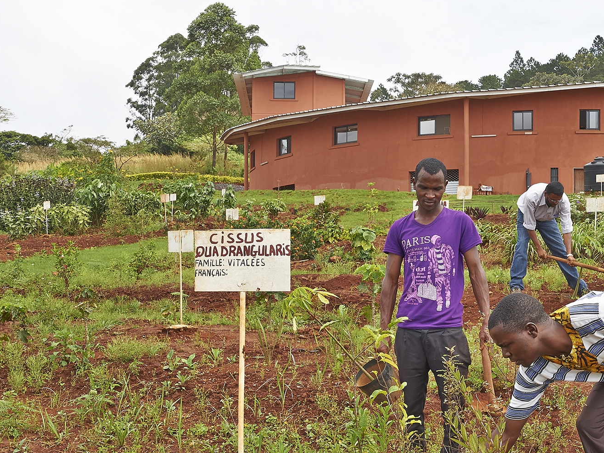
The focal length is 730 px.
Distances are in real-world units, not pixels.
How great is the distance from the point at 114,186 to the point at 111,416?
14457 millimetres

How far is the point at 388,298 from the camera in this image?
14.0 feet

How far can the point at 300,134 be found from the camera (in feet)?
91.5

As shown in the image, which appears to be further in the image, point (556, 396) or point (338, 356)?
point (556, 396)

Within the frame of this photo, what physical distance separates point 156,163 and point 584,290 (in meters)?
30.6

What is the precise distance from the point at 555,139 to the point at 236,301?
17355 millimetres

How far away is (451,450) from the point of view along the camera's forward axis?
12.9 ft

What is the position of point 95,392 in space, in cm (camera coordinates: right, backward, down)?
(-168, -600, 136)

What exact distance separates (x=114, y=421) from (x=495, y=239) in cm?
934

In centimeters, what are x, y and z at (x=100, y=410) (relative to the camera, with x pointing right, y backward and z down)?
(-155, -566, 142)

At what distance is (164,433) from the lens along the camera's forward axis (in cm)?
524

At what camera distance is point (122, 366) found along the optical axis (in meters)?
6.74

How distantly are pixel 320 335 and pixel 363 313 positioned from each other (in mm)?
1188

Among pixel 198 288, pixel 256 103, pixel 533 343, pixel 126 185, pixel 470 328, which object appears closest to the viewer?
pixel 533 343

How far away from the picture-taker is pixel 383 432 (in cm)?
364

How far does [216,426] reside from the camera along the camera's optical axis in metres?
5.30

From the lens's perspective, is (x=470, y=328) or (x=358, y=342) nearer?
(x=358, y=342)

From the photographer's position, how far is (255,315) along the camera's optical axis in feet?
26.3

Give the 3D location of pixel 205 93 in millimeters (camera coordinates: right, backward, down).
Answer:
(-4948, -38920, -6856)

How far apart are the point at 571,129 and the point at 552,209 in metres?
16.7

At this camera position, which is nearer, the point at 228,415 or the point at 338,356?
the point at 338,356

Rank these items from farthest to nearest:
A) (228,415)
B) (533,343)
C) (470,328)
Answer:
1. (470,328)
2. (228,415)
3. (533,343)

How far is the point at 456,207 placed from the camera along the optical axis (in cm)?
1882
